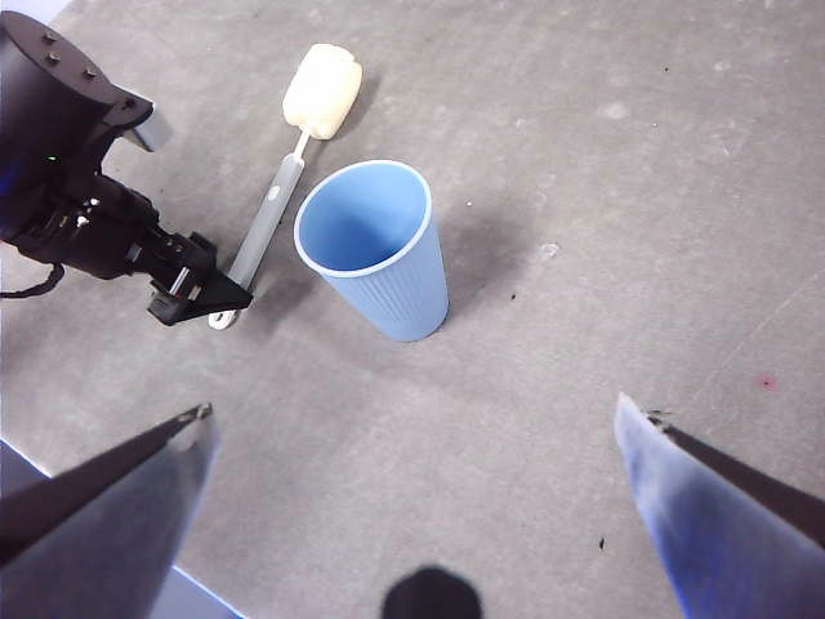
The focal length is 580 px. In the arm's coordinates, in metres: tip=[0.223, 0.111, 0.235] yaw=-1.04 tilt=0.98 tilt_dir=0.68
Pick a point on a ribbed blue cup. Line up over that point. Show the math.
Ribbed blue cup: at (365, 225)
Spot straight below the gripper: (503, 584)
Gap right in the image ≈ -0.069 m
Gap up in the image ≈ 0.203 m
Image right, in the arm's axes = (cos(yaw), sin(yaw)) = (cos(-1.04), sin(-1.04)) = (0.506, -0.862)
Image up, in the arm's axes = (-sin(yaw), cos(yaw)) = (0.862, 0.506)
Move = gap right · image right + gap up · image up = -0.069 · (0.506, -0.862) + 0.203 · (0.862, 0.506) = (0.140, 0.162) m
New position = tip + move = (0.223, 0.111) + (0.140, 0.162) = (0.363, 0.273) m
Distance to move = √(0.140² + 0.162²) = 0.214 m
Already lined up (within 0.02 m)? 0.214 ≥ 0.02, so no
